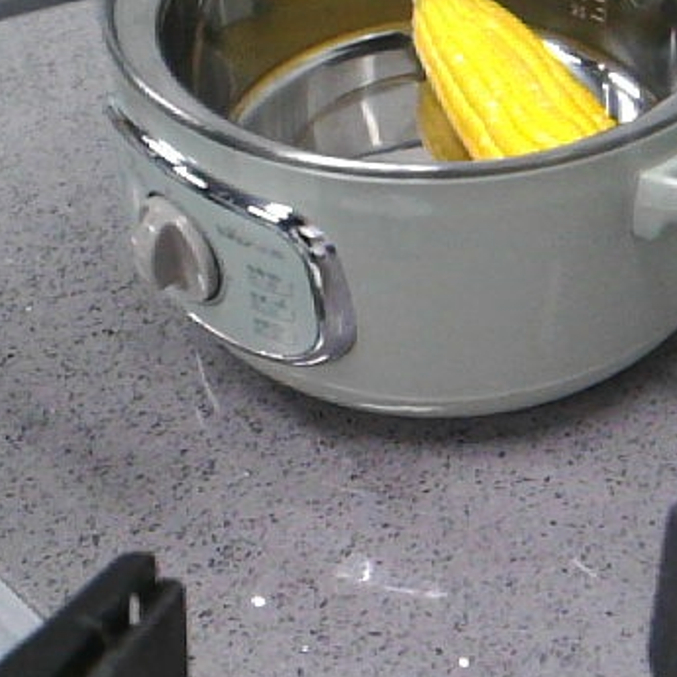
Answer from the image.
Edge to edge, how wide is the metal knob located at x=175, y=256?
(a) 3.4 cm
(b) 5.3 cm
=> (a) 3.4 cm
Check which of the pot located at x=381, y=275 and the corn located at x=507, y=93 is farther from the camera.
(a) the pot
(b) the corn
=> (b) the corn
